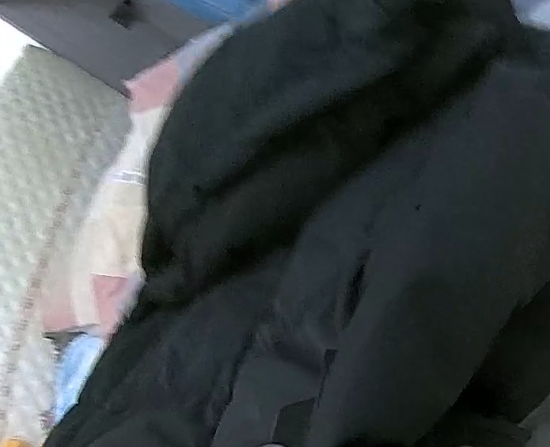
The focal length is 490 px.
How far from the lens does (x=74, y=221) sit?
1254 mm

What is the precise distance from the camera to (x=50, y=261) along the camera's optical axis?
46.17 inches

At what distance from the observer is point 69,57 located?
1458 millimetres

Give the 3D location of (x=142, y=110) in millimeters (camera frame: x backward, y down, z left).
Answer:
(-1175, -281, 338)

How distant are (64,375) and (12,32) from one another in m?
1.11

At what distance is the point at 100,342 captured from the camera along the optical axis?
96.7cm

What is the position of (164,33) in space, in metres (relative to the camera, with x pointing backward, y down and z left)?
(-1.763, -0.728, 0.450)

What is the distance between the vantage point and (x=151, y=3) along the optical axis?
1649 millimetres

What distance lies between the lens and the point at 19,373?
3.333ft

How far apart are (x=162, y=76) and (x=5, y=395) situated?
87.7 centimetres

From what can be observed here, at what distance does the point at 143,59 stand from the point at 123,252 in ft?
3.24

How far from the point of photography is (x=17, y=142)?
122.3 centimetres

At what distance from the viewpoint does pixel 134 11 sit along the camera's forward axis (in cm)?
167.5

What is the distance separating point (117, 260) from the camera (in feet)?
3.05

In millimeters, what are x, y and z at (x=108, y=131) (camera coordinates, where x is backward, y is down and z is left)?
(-1422, -279, 516)
